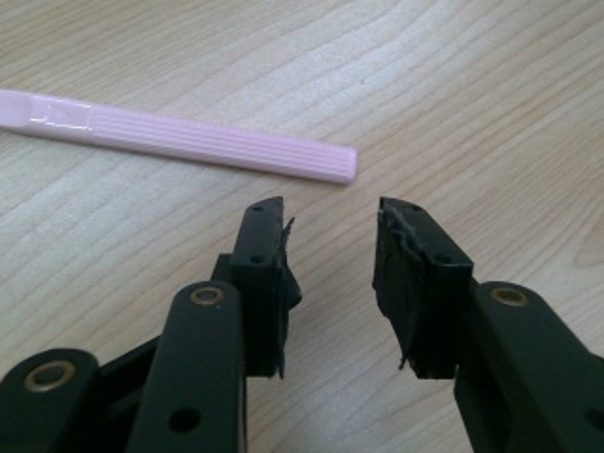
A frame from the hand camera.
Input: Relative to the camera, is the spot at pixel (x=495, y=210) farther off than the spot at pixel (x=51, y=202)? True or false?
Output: true
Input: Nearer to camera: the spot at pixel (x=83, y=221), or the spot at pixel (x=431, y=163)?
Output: Of the spot at pixel (x=83, y=221) and the spot at pixel (x=431, y=163), the lower depth value goes to the spot at pixel (x=83, y=221).
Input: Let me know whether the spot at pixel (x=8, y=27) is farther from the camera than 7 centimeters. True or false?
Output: true
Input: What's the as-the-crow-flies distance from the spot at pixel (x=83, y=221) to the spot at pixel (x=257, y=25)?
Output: The 3D distance between the spot at pixel (x=83, y=221) and the spot at pixel (x=257, y=25) comes to 8.6 centimeters.
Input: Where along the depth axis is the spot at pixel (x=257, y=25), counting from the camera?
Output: Measured from the camera, the spot at pixel (x=257, y=25) is 13.7 centimeters away.
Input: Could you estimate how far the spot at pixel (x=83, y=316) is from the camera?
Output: In this image, the depth of the spot at pixel (x=83, y=316) is roughly 12.4 centimeters.
